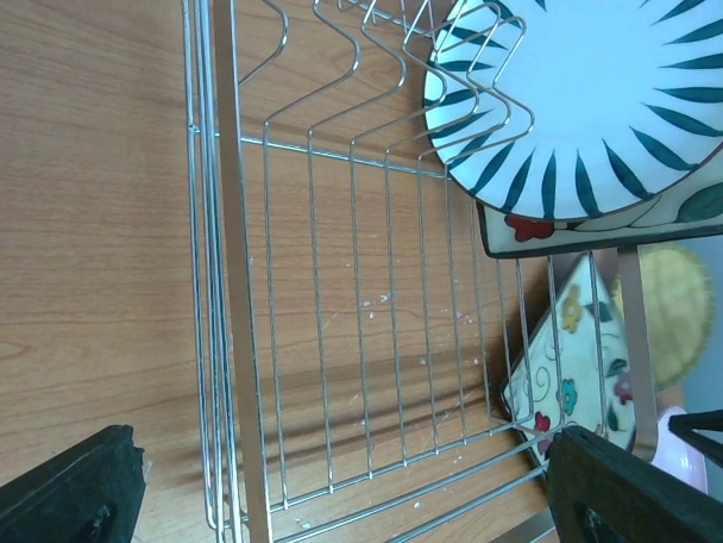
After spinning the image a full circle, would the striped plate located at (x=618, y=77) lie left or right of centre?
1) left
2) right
2
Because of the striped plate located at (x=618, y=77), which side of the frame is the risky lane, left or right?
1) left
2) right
2
